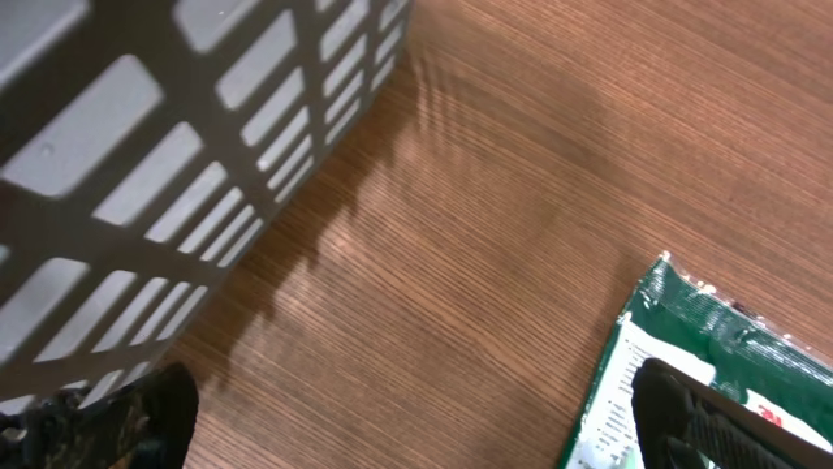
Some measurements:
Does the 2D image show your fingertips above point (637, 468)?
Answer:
yep
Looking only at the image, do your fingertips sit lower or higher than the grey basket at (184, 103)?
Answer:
lower
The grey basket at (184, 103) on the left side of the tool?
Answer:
yep
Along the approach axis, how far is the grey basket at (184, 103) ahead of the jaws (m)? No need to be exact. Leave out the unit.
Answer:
0.02
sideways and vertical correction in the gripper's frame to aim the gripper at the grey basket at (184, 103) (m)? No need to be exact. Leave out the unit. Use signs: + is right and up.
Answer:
(-0.05, 0.06)
